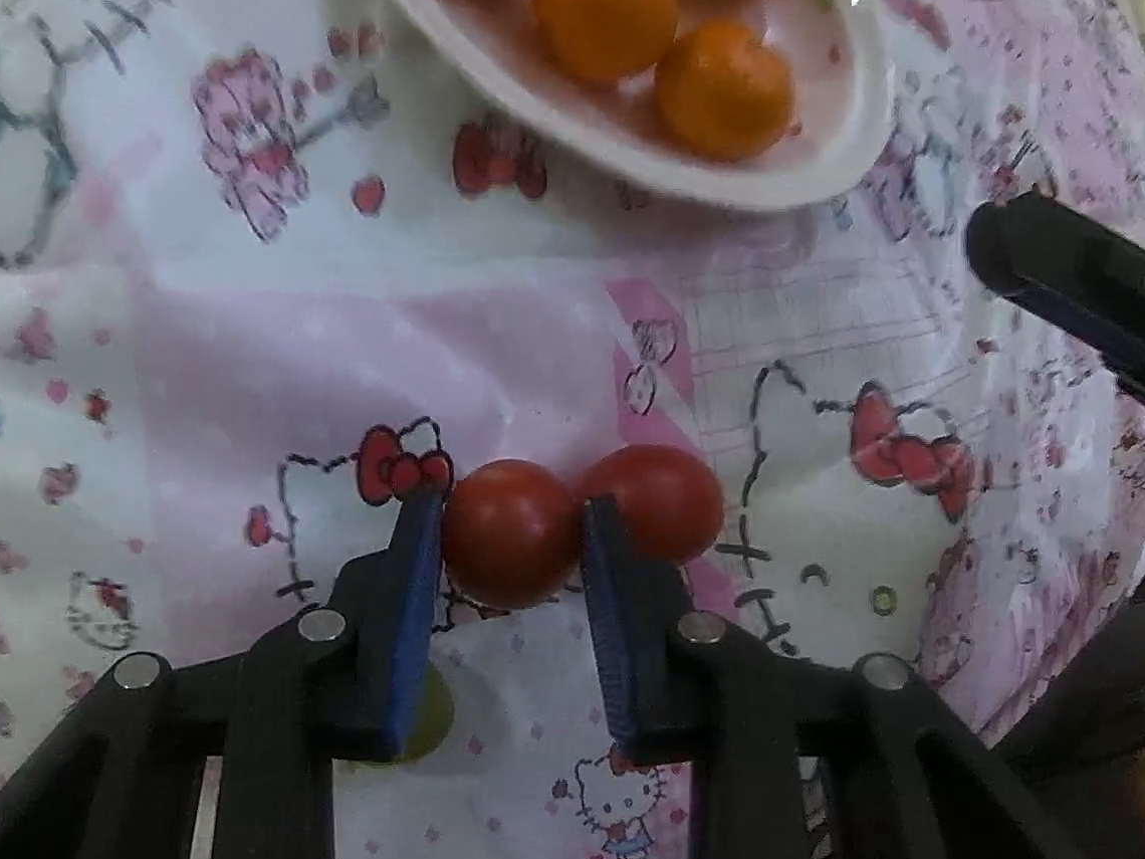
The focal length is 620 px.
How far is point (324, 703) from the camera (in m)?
0.07
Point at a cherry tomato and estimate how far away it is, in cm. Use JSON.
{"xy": [512, 526], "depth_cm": 11.7}
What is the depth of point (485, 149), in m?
0.16
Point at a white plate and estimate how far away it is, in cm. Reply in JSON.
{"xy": [831, 41], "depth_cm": 19.5}
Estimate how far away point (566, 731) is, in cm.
13.4
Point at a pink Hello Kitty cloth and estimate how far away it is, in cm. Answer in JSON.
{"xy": [166, 263], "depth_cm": 12.1}
